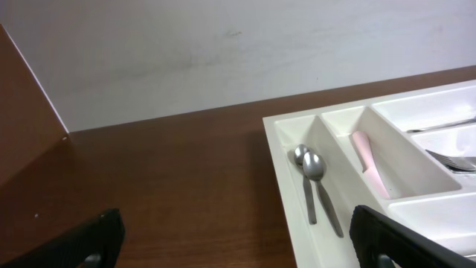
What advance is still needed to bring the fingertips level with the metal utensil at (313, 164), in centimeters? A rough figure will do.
approx. 22 centimeters
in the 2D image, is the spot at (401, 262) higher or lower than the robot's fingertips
lower
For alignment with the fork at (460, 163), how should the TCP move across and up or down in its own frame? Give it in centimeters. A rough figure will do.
right: 29 centimeters / down: 10 centimeters
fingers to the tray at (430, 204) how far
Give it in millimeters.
approx. 226 millimeters
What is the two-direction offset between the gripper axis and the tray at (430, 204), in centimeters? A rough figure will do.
right: 18 centimeters / down: 9 centimeters
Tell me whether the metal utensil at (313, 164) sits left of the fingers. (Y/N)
N
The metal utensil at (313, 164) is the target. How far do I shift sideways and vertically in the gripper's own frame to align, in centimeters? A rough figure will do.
right: 11 centimeters / down: 12 centimeters
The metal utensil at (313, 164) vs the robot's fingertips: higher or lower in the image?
higher
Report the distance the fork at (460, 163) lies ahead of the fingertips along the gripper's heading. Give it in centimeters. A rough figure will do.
approx. 19 centimeters
